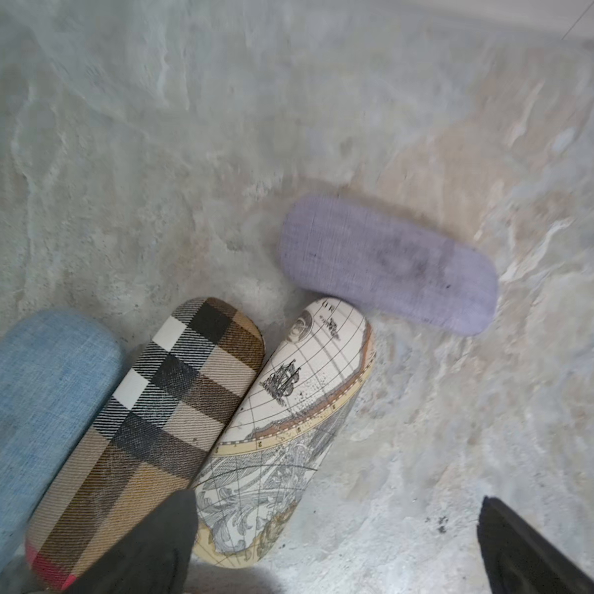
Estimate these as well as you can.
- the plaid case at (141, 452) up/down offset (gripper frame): 5 cm down
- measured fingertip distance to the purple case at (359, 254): 15 cm
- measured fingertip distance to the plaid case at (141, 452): 13 cm
